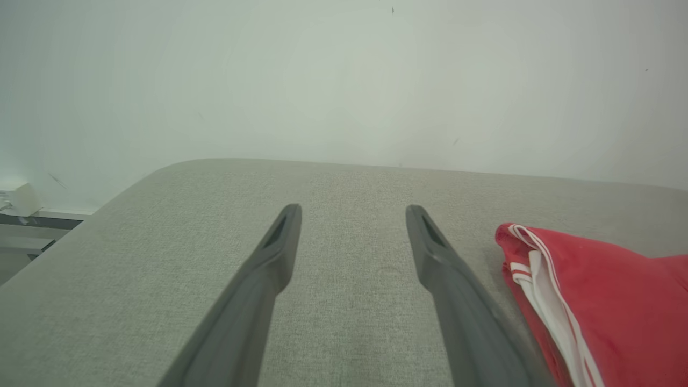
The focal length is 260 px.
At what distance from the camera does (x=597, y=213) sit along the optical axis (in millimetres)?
340

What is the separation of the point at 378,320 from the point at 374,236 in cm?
9.3

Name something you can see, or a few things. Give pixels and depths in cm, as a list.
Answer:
- garment (590,301): 19.0 cm

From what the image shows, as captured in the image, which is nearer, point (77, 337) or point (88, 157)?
point (77, 337)

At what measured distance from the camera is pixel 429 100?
56.6 cm

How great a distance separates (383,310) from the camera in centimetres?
20.6

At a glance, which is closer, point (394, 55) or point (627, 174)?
point (394, 55)

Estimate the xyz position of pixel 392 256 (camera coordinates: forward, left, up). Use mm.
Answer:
(252, -46, -50)

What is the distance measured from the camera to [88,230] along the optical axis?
0.29 metres

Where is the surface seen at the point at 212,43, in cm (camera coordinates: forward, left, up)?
(51.4, 27.1, 32.8)

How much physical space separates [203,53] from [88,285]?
1.619 ft

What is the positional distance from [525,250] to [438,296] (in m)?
0.19

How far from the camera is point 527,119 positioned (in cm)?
58.0

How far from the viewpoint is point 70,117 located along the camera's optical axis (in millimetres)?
591

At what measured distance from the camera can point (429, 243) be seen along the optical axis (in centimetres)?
8.7

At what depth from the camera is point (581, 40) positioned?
0.50m

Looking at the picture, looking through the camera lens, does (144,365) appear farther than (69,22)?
No

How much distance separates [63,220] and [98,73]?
48.3cm
